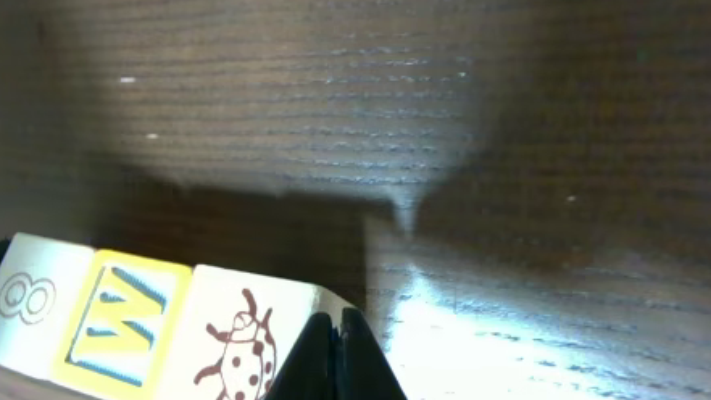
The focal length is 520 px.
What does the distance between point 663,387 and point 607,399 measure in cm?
1.0

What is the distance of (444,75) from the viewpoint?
11.0 cm

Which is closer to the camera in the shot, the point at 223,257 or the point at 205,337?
the point at 205,337

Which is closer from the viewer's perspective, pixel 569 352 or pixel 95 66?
pixel 569 352

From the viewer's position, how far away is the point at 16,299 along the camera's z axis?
0.123 metres

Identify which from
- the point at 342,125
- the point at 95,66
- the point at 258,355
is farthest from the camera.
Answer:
the point at 95,66

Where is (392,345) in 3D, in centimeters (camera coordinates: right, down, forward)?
(0.8, 3.4, 12.6)

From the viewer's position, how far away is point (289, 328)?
0.098m

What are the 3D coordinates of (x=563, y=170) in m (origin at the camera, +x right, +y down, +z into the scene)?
(0.041, -0.006, 0.106)

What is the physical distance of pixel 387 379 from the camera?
0.230 feet

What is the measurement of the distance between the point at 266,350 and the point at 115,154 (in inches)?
3.24

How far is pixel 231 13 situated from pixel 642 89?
92mm

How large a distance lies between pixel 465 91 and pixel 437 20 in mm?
16

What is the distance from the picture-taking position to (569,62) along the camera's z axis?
0.102 m

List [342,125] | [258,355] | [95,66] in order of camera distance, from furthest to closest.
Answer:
[95,66] → [342,125] → [258,355]

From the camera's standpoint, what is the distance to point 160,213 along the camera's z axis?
14.4cm

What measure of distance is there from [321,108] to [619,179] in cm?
6.4

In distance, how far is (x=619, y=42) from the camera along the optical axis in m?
0.098

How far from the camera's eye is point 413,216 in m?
0.118

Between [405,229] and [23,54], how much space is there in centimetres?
13.1

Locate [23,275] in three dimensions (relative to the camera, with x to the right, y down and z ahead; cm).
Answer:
(-8.1, 1.8, 12.4)

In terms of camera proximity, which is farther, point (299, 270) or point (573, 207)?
point (299, 270)

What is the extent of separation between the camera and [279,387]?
67 millimetres
